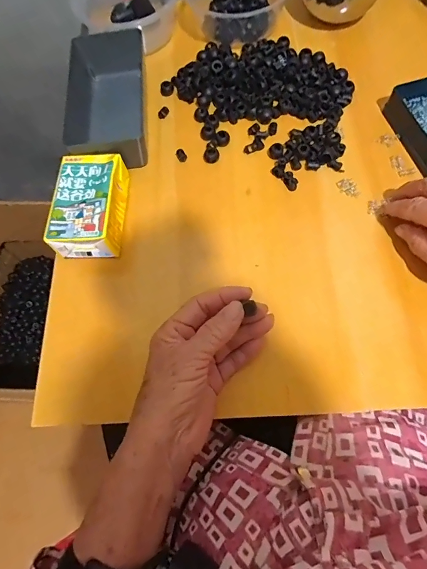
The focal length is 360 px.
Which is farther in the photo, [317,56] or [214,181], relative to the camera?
[317,56]

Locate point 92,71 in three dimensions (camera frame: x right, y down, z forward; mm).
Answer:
(-162, -285, 476)

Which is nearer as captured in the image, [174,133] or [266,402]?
[266,402]

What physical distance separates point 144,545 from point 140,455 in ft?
0.19

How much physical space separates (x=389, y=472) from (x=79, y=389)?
0.857 ft

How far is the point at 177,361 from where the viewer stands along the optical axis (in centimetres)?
25.7

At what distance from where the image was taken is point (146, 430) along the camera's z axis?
9.57 inches

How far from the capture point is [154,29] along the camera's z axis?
1.704ft

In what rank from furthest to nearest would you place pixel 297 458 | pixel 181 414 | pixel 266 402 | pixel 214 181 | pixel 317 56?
1. pixel 317 56
2. pixel 214 181
3. pixel 266 402
4. pixel 297 458
5. pixel 181 414

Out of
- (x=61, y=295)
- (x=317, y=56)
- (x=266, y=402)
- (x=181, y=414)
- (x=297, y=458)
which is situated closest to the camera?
(x=181, y=414)

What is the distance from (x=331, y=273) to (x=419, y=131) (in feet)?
0.61

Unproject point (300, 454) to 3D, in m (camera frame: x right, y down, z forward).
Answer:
(0.067, 0.130, 0.278)

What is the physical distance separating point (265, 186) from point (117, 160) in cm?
16.5

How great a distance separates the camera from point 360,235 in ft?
1.21

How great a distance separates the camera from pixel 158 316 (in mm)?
348

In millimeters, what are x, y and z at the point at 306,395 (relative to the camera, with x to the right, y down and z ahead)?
(81, 97, 317)

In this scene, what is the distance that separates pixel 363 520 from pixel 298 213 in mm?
274

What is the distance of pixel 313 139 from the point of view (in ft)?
1.36

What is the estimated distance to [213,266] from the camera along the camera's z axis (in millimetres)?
371

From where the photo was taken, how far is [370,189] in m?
0.39

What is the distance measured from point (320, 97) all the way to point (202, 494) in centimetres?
44.4

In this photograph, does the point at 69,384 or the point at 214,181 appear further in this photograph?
the point at 214,181

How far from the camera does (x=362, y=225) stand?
0.38 meters
